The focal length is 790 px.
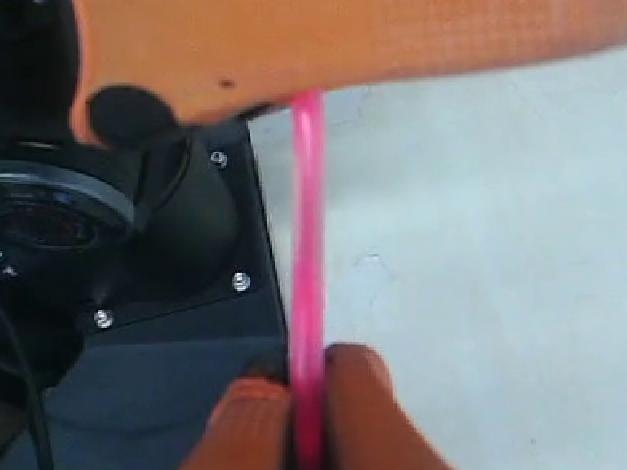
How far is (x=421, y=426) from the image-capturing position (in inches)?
14.77

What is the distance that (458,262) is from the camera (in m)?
0.408

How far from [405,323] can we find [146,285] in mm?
130

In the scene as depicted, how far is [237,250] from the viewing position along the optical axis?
412 millimetres

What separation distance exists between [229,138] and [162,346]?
0.125 metres

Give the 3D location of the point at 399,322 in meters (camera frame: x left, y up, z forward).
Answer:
(-0.043, -0.044, 0.399)

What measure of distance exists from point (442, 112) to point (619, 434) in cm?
19.3

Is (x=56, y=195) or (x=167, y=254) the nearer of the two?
(x=56, y=195)

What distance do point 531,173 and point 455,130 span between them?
5.0 centimetres

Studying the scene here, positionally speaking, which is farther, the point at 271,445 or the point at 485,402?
the point at 485,402

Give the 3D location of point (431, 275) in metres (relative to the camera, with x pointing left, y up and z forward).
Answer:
(-0.060, -0.021, 0.407)

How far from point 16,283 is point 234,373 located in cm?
12.1

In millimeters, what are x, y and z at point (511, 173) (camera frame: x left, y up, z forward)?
(-106, 33, 425)

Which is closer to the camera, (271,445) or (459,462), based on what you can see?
(271,445)

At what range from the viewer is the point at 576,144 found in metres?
0.426

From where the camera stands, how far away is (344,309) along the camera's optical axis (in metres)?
0.408

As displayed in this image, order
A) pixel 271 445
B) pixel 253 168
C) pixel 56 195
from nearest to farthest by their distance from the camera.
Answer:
pixel 271 445 → pixel 56 195 → pixel 253 168

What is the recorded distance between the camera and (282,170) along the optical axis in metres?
0.453

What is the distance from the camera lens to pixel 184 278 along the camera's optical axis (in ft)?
1.280

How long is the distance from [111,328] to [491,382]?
0.192 m

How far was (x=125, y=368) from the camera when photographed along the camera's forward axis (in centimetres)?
40.6

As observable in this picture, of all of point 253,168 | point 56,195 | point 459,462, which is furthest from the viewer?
point 253,168

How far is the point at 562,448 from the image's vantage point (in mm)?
360
